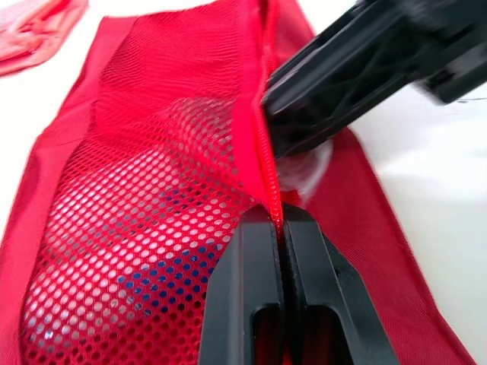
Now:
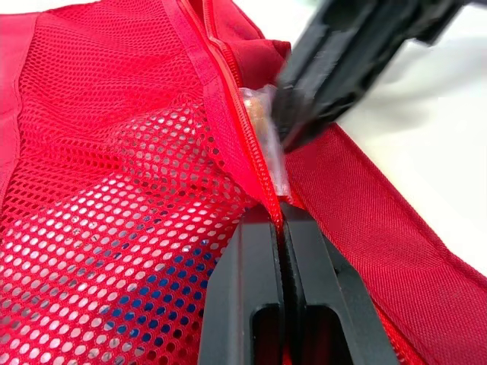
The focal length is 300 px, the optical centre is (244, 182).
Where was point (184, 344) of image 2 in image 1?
on the gripper
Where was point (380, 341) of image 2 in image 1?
on the gripper
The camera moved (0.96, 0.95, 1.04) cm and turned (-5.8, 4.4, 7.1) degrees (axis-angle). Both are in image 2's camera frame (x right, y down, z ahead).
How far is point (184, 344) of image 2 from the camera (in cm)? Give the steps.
In image 1: it moves with the camera, so can't triangulate
Depth by eye ≈ 8.3 cm
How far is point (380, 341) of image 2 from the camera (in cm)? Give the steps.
In image 1: it moves with the camera, so can't triangulate
Depth by eye ≈ 5.2 cm
